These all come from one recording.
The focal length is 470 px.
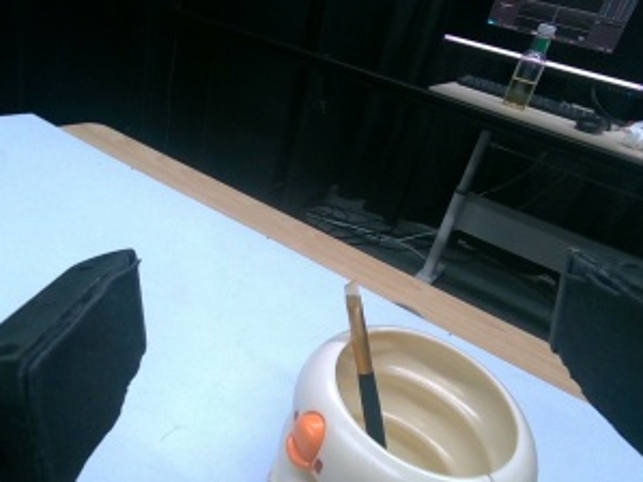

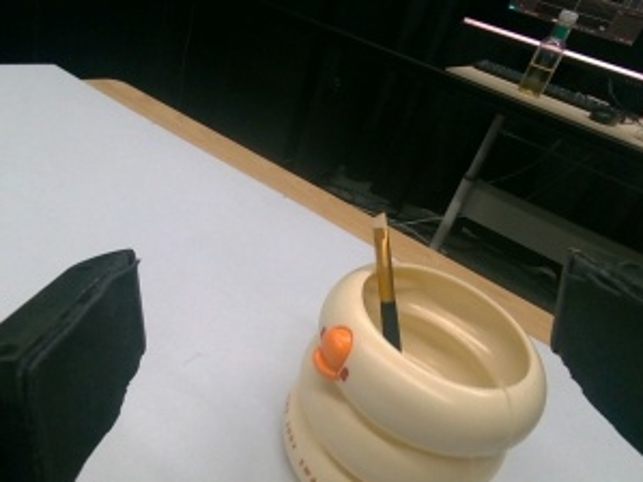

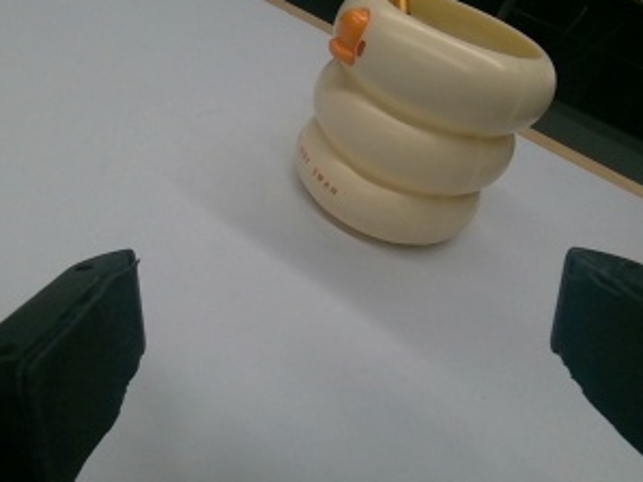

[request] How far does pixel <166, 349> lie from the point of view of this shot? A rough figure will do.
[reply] Approx. 0.16 m
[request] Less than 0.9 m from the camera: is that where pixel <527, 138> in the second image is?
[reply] No
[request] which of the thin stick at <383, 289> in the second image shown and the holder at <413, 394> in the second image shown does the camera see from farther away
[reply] The thin stick
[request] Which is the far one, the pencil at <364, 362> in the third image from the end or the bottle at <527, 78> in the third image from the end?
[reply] The bottle
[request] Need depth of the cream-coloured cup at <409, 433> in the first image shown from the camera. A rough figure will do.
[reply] Approx. 0.25 m
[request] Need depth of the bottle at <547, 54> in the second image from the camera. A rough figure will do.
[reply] Approx. 1.22 m
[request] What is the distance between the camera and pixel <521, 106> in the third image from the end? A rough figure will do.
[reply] Approx. 1.25 m
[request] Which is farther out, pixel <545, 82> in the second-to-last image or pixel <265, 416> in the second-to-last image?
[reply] Pixel <545, 82> in the second-to-last image
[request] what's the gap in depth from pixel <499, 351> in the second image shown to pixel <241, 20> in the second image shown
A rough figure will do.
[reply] Approx. 1.30 m
